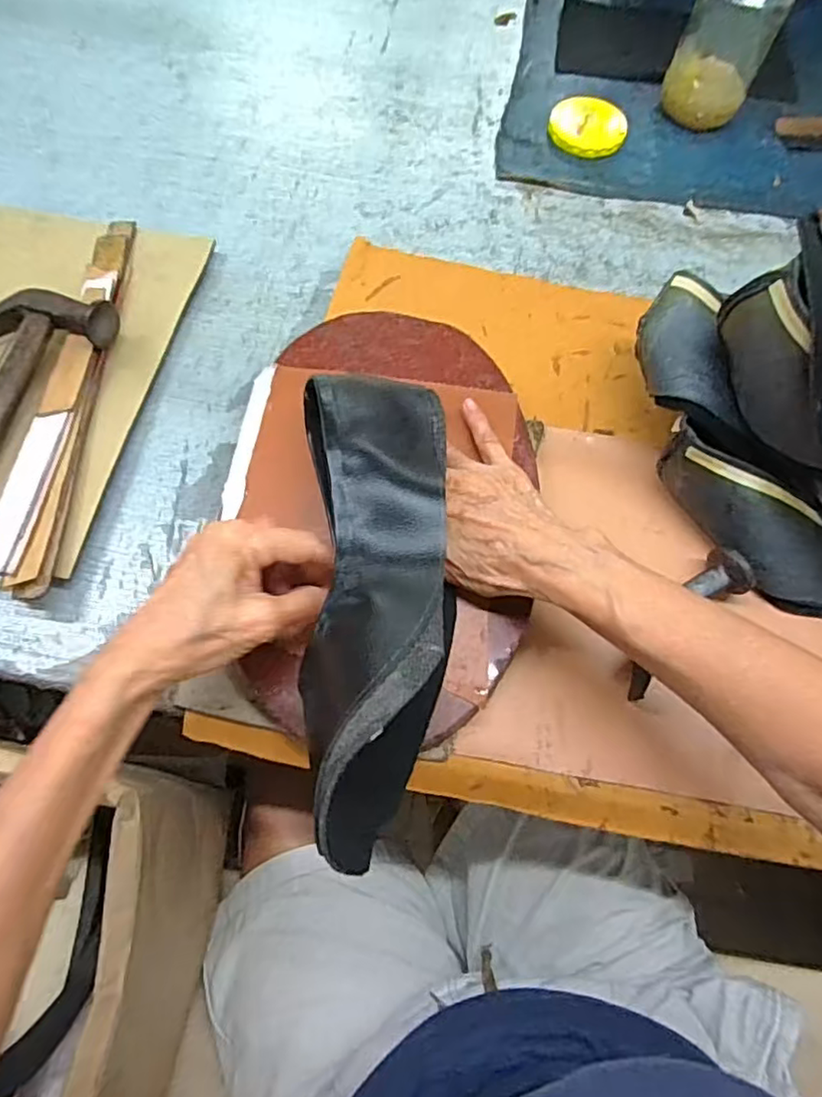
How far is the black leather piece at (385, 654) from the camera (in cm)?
32.0
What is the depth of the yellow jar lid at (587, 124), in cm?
57.5
